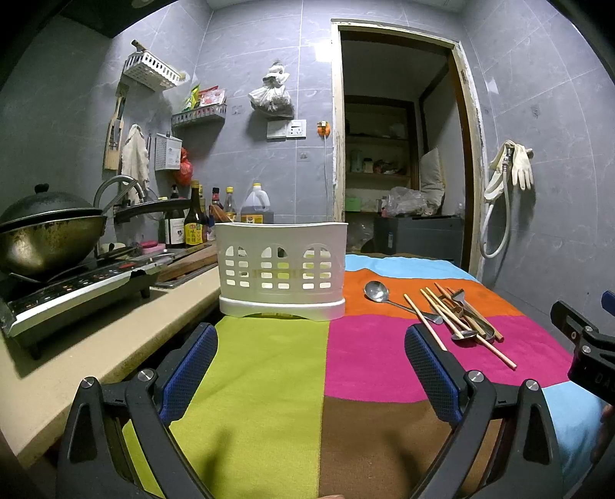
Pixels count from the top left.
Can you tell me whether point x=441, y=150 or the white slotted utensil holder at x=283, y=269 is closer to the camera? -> The white slotted utensil holder at x=283, y=269 is in front.
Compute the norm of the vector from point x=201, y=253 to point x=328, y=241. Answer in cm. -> The distance is about 46.0 cm.
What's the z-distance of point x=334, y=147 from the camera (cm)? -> Roughly 91.9 cm.
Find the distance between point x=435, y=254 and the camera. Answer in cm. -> Estimated at 132.0 cm.
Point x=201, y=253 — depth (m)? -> Maybe 0.620 m.
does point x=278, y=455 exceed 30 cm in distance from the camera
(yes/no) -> No.
